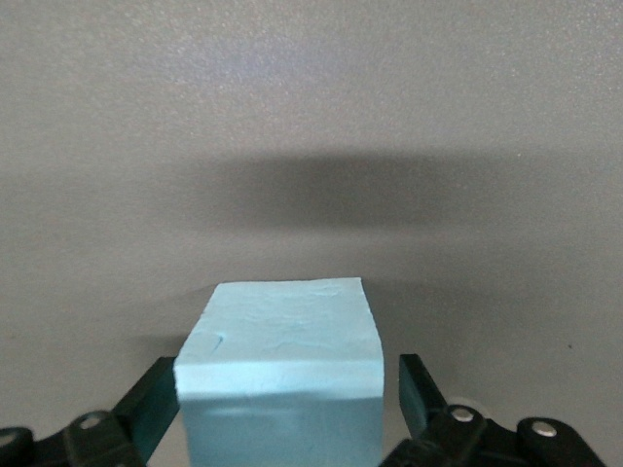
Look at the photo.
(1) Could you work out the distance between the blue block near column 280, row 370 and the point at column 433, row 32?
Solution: ~12.4 cm.
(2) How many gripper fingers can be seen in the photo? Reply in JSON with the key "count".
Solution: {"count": 2}
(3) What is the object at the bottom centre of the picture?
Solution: It is a light blue block.
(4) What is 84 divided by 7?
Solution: 12
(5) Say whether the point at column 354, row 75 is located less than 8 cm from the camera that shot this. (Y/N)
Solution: N.
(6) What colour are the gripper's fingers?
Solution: Black
